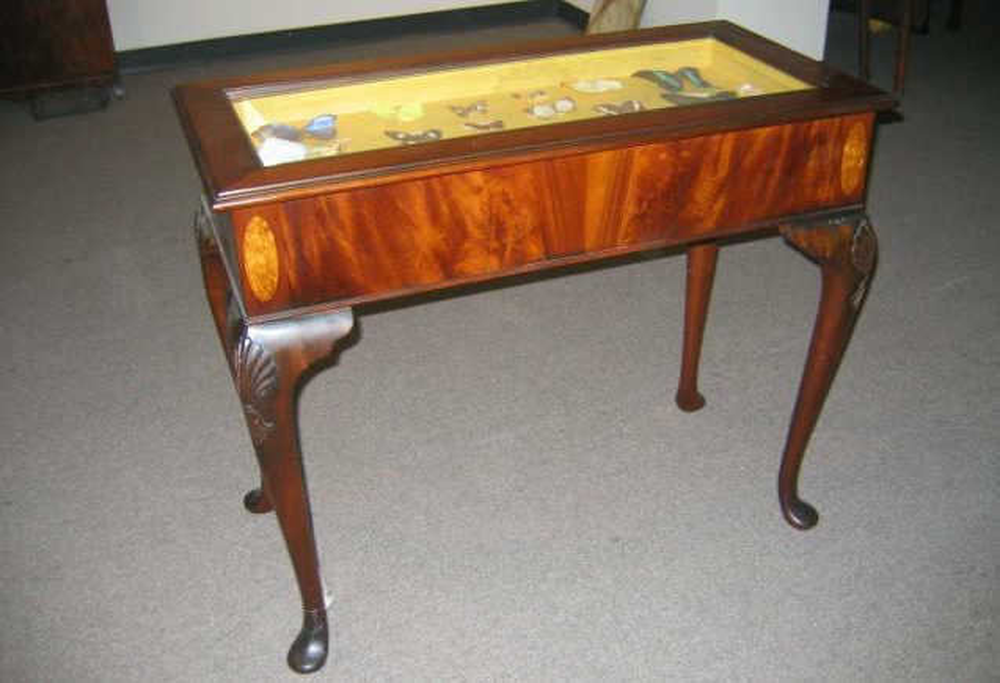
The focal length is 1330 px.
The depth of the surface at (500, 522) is 7.1 ft.
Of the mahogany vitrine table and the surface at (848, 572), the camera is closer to the mahogany vitrine table.
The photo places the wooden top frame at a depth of 5.3 ft.
